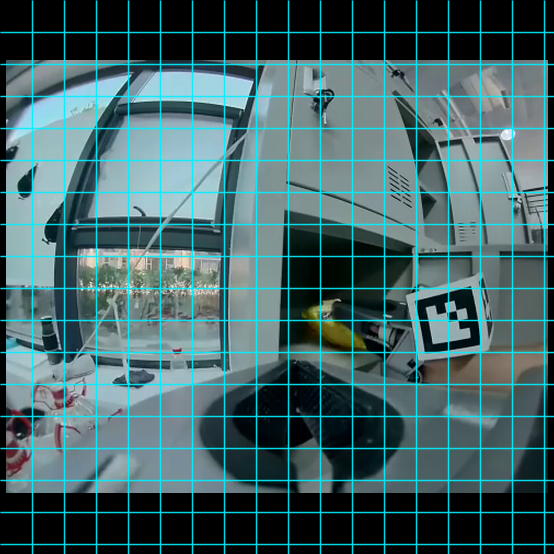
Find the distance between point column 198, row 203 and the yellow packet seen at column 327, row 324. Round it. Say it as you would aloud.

Eighty-three centimetres

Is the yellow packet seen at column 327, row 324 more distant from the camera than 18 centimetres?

Yes

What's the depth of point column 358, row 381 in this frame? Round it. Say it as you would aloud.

Seven centimetres

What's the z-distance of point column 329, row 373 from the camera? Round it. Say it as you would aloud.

Eight centimetres

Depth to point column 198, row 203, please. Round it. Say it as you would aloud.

Seventy-six centimetres

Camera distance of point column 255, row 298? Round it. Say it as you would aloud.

Fourteen centimetres

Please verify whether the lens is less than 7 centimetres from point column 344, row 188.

No

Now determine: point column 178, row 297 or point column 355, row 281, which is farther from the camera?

Point column 178, row 297

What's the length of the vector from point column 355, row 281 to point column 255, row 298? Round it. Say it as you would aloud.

Thirty-three centimetres

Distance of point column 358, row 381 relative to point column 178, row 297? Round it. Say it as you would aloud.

Ninety-three centimetres

